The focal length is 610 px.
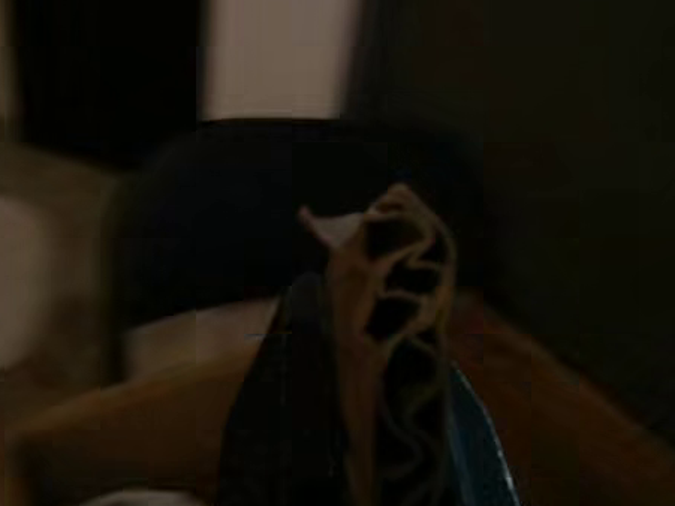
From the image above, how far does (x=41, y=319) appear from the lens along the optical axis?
83.3 cm

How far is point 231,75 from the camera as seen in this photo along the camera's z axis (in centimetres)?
68.7

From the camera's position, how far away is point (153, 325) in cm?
55.8

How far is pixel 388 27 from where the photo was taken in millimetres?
717

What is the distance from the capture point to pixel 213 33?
2.241ft

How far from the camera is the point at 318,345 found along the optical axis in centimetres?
7.9

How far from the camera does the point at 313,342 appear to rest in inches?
3.14

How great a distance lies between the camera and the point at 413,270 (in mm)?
74

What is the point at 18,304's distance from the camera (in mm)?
836
